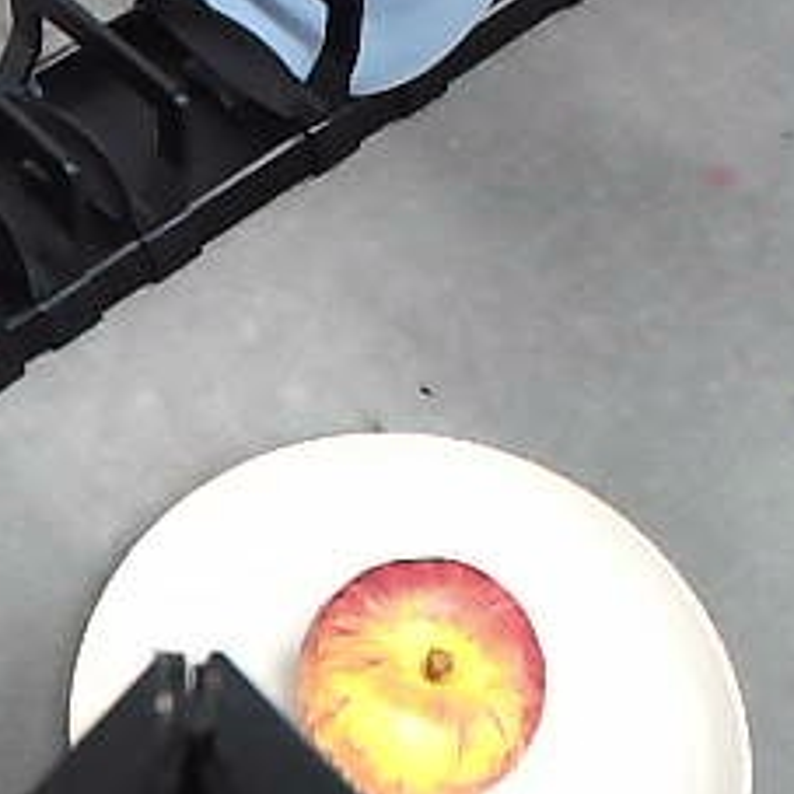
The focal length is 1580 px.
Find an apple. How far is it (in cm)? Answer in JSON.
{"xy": [417, 662], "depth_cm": 46.8}
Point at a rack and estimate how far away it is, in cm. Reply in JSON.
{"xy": [169, 169], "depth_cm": 62.1}
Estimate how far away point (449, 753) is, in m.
0.457
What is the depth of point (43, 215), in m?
0.614
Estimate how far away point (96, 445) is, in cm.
57.2
